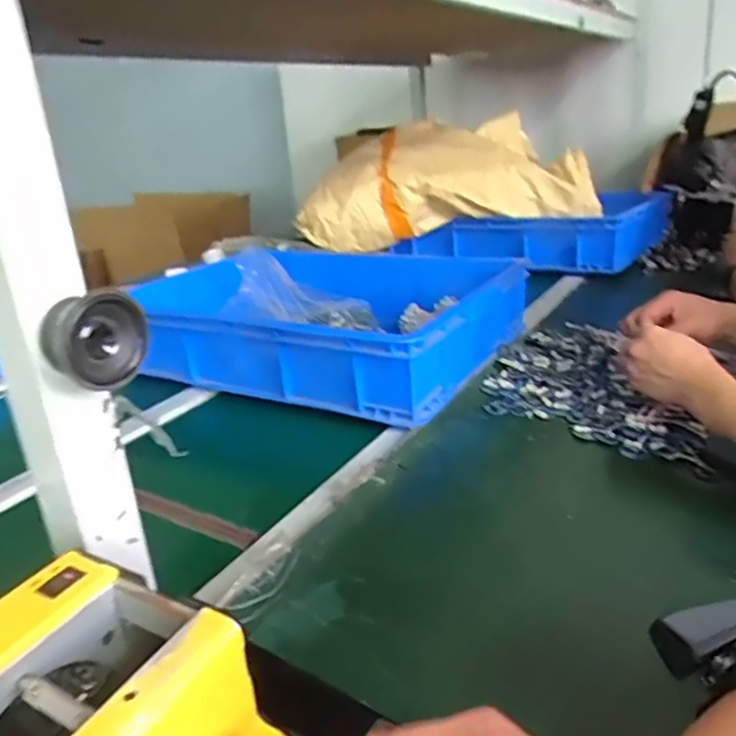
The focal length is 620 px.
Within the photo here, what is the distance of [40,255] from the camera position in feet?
1.078

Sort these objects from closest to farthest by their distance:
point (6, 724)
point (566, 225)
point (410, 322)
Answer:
1. point (6, 724)
2. point (410, 322)
3. point (566, 225)

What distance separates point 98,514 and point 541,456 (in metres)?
0.465

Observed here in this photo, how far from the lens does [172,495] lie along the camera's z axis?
925 millimetres

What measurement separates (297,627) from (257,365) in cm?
43.1

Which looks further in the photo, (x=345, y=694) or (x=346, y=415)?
(x=346, y=415)

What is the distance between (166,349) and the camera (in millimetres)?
915

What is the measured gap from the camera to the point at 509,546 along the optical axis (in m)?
0.558

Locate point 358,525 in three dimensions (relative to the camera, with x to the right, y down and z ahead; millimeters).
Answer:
(-9, 147, 576)

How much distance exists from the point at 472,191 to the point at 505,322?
21.67 inches

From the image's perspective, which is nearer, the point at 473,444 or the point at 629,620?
the point at 629,620

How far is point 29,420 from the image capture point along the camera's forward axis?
0.353m

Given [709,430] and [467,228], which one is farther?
[467,228]

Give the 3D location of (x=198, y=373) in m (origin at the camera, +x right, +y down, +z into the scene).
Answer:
(-0.251, 0.009, 0.912)

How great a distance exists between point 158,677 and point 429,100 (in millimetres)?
2172

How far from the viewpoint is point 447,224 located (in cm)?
144.2

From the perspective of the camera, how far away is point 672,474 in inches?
25.37

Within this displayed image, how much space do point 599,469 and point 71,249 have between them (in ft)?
1.763

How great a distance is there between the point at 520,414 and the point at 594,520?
0.727 feet

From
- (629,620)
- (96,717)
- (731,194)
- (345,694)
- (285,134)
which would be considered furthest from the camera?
(285,134)

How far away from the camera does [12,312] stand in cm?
32.5

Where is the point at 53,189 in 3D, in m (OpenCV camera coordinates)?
(-0.167, -0.095, 0.328)

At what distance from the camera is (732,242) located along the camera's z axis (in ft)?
4.385
